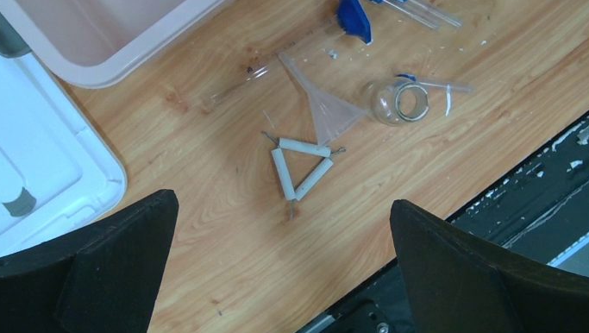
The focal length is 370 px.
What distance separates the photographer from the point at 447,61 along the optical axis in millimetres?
399

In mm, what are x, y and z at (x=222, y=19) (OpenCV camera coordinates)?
(-73, -147, 365)

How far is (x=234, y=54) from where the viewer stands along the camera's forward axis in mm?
372

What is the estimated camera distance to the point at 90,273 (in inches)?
3.30

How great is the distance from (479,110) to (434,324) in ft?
1.19

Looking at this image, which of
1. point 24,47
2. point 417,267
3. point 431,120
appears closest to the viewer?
point 417,267

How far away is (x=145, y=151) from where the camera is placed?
0.38 meters

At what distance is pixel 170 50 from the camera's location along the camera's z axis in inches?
14.32

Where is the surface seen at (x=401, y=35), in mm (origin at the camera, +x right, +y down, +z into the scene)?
(112, -137, 389)

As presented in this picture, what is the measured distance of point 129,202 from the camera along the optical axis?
38.5 centimetres

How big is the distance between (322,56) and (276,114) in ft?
0.25

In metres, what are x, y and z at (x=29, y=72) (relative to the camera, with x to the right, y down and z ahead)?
(-0.257, -0.091, 0.347)

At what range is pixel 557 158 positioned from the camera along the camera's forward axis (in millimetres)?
434

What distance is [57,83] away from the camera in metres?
0.35

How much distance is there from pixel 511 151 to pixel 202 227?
35.6cm

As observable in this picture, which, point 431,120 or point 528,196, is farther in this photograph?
point 528,196

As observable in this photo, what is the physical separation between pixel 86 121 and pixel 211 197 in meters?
0.14

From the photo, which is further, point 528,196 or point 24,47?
point 528,196

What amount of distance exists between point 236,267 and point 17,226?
0.23 m

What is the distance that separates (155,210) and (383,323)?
384 millimetres

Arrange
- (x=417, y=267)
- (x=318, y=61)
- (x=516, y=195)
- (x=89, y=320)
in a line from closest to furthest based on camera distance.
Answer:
(x=89, y=320) < (x=417, y=267) < (x=318, y=61) < (x=516, y=195)

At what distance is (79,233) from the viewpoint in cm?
9.7

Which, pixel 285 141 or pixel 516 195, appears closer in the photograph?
pixel 285 141
